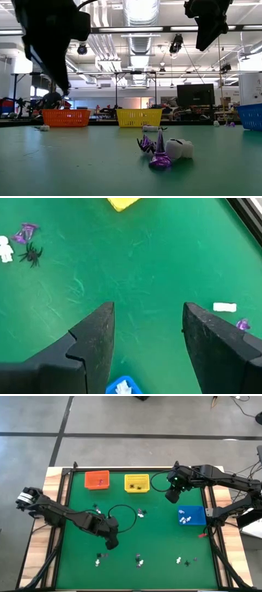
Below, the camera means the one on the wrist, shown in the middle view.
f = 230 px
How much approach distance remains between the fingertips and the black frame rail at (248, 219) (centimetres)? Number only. 26.4
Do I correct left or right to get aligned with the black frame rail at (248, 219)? right
